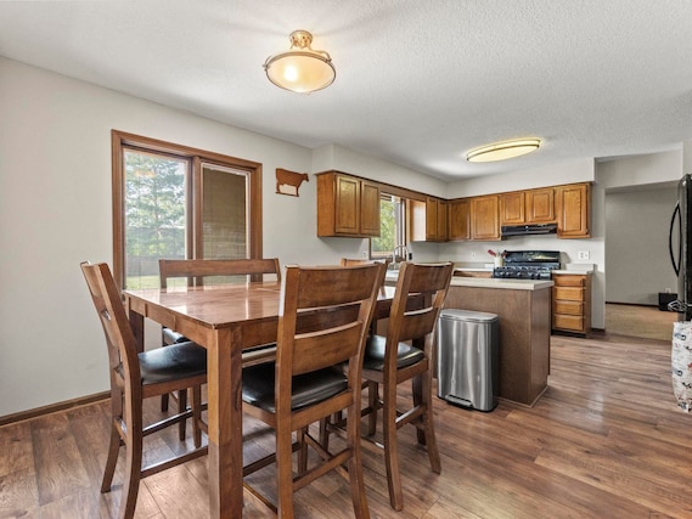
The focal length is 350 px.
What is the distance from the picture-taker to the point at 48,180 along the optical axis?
228 centimetres

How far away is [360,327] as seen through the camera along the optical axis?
125 centimetres

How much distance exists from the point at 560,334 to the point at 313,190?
373 cm

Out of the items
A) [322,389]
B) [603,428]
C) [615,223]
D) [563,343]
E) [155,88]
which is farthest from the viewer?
[615,223]

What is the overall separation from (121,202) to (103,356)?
1.17 meters

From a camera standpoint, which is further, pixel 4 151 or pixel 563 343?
pixel 563 343

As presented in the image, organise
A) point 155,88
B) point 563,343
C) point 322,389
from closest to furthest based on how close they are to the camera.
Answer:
1. point 322,389
2. point 155,88
3. point 563,343

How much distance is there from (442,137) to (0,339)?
408cm

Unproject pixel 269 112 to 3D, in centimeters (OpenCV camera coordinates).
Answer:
(-68, -130, 305)

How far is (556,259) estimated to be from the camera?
205 inches

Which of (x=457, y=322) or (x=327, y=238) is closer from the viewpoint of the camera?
(x=457, y=322)

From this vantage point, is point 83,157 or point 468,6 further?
point 83,157

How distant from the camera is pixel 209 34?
6.44ft

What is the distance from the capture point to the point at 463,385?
2437 mm

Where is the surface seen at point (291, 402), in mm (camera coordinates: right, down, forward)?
(-183, 474, 1144)

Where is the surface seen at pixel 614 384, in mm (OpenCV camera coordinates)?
(2147, 1004, 2884)

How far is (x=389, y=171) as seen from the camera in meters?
4.86

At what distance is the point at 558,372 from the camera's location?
126 inches

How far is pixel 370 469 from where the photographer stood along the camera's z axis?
173cm

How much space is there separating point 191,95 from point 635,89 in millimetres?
3417

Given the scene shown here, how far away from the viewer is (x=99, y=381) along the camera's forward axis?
2485 mm

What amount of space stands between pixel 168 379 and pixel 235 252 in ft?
7.50

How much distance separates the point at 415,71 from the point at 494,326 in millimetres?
1834
